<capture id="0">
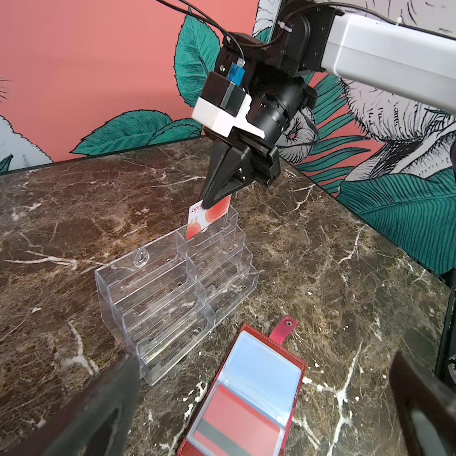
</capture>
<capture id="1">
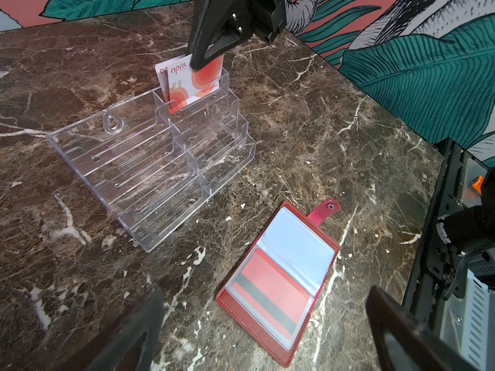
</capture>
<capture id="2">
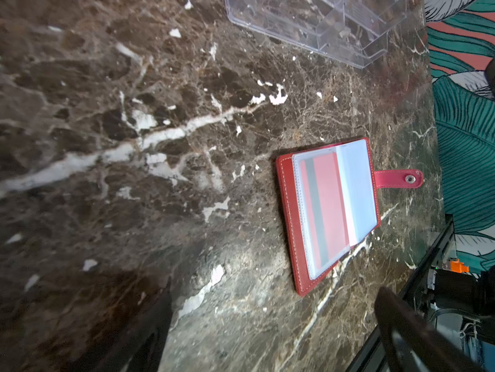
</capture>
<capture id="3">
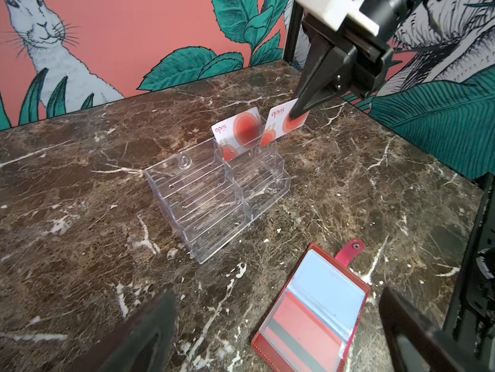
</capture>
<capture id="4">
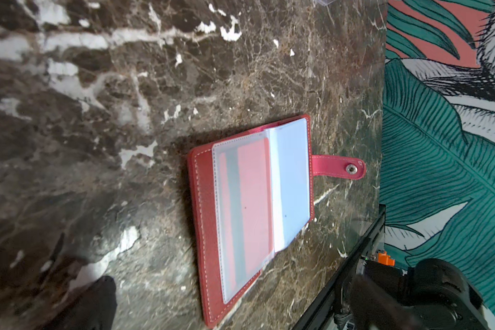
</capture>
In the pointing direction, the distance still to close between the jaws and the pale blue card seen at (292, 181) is one hundred fourteen millimetres.
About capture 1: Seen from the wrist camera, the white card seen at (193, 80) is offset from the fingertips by seventy-nine millimetres to the left.
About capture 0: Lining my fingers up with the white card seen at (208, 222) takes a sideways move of seventy millimetres to the left.
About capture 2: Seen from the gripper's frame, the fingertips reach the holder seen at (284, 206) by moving twelve millimetres to the right, three millimetres up and sixty-seven millimetres forward.
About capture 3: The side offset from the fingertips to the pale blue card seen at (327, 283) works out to seventy-nine millimetres to the right.
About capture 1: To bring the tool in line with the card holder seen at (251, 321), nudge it left.
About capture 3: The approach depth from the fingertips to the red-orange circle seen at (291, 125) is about two hundred fourteen millimetres.
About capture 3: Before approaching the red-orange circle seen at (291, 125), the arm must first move twenty-six millimetres to the right and twenty-four millimetres up.
